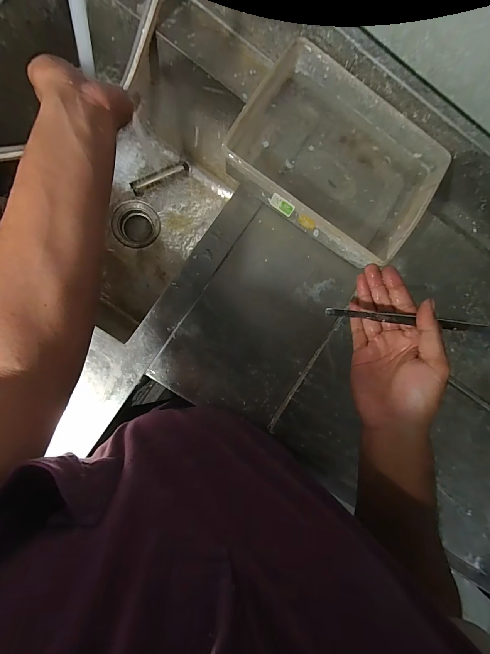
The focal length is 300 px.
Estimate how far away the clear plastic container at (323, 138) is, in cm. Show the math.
Endpoints: (252, 95), (419, 222)
True size ≈ 30.5 cm
Apparent size = sqrt((419 - 252)^2 + (222 - 95)^2) = 210 px
Depth = focal length * true size / apparent size = 300 * 30.5 / 210 = 43.6 cm
